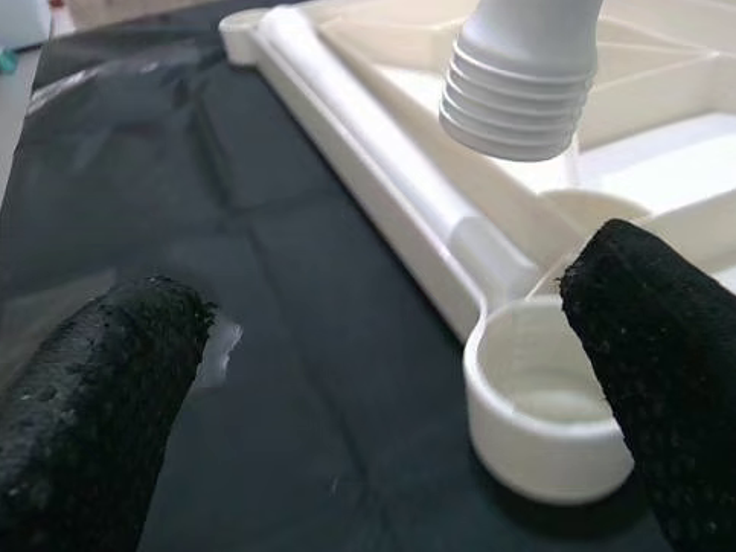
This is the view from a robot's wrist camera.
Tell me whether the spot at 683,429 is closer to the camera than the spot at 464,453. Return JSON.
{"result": true}
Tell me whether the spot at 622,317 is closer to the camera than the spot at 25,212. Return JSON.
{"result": true}
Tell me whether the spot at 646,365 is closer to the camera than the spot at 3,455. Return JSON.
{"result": false}
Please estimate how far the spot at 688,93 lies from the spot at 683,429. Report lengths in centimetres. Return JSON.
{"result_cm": 34.5}
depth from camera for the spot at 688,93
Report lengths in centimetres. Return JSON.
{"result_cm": 36.0}
